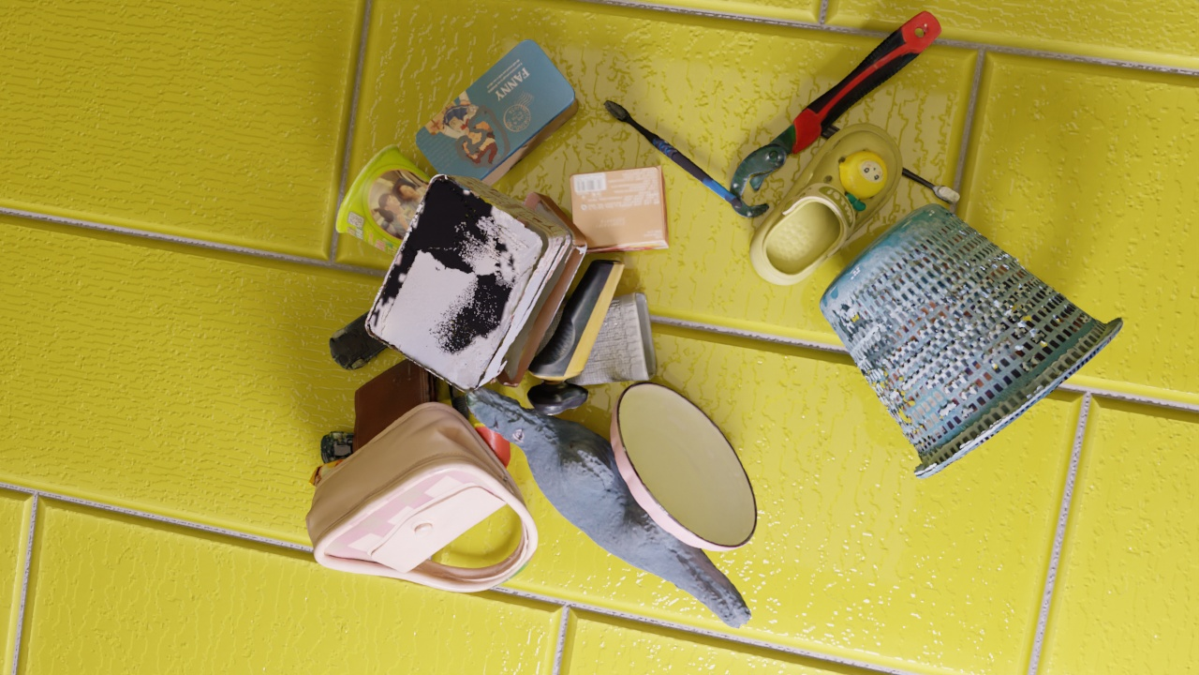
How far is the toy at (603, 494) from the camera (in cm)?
88.9
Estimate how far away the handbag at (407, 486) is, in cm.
90.1
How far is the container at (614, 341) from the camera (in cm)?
91.2
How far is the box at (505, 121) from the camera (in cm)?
92.8
